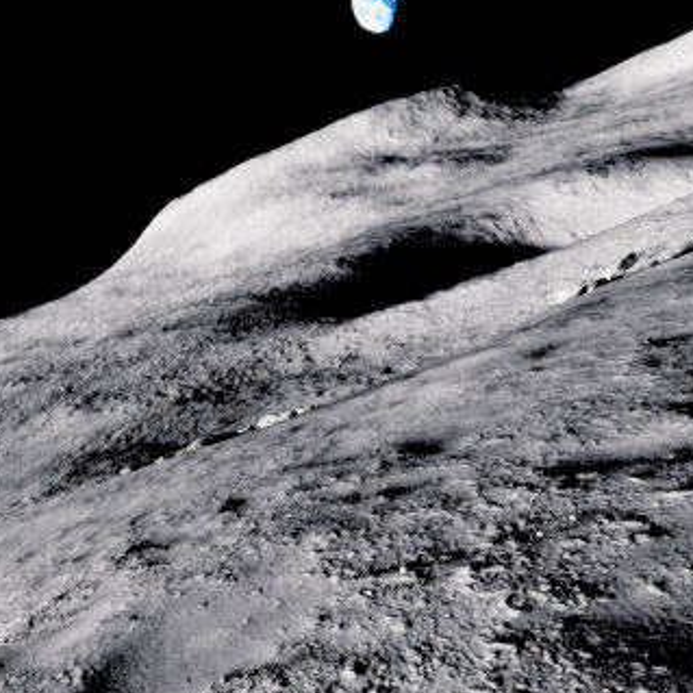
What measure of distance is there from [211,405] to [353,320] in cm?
2231

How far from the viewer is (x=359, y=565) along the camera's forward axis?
150 inches

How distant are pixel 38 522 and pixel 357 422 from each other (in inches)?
271

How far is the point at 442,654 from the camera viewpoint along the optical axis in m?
2.53

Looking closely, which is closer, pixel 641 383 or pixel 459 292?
pixel 641 383

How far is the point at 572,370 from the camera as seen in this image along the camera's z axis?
318 inches

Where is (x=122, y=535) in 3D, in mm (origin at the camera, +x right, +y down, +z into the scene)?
(-2614, 2211, 7601)

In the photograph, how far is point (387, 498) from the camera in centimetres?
507

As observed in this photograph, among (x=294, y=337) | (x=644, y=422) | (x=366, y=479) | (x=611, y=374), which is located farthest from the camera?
(x=294, y=337)

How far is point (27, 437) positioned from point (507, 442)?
6384 centimetres

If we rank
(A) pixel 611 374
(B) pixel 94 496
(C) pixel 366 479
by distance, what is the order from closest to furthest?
(C) pixel 366 479 → (A) pixel 611 374 → (B) pixel 94 496

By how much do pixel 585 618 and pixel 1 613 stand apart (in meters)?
5.58

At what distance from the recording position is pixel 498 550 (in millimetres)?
3414

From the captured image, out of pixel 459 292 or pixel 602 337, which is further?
pixel 459 292

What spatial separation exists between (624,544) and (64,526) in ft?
31.3

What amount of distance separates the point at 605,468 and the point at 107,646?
3073mm

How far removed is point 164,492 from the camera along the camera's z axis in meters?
10.1

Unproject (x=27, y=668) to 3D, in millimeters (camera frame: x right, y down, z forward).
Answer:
(-2003, 2018, 3856)

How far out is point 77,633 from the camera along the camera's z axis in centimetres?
421

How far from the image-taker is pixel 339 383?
151ft

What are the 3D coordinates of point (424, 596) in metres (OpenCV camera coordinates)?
(0.35, 1.15, 3.12)

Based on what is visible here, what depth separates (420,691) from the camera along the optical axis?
7.58 feet

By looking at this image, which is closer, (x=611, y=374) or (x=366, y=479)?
(x=366, y=479)
